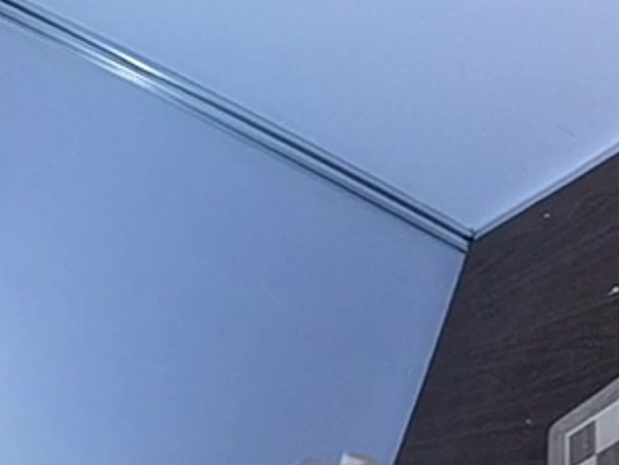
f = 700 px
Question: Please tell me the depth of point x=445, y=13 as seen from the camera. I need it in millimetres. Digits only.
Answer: 670

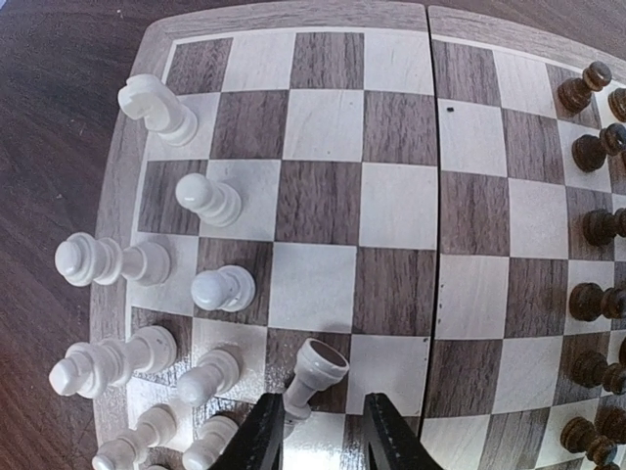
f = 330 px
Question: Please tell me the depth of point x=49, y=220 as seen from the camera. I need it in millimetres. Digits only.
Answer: 157

